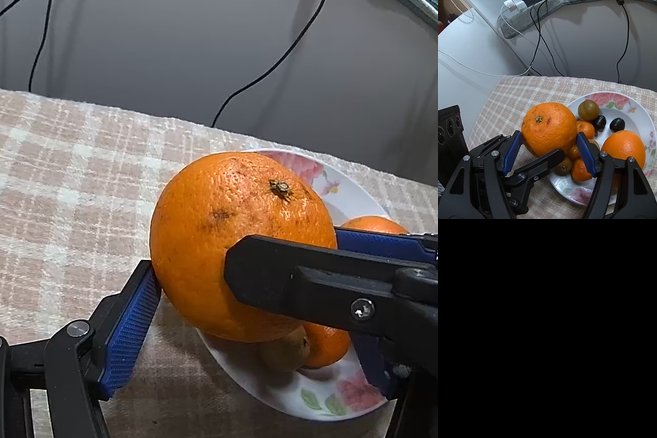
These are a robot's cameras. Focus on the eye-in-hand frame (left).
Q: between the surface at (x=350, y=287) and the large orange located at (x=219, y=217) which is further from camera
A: The large orange located at (x=219, y=217) lies farther out.
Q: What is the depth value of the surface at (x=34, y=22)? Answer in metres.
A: About 0.271 metres.
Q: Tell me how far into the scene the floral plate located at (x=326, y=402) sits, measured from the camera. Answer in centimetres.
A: That's 13.4 centimetres.
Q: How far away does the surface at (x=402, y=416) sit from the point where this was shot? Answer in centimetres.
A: It's about 5.1 centimetres away.
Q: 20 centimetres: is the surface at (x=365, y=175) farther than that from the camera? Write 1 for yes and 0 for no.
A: 1
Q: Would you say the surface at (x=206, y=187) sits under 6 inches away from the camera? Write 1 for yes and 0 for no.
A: 1
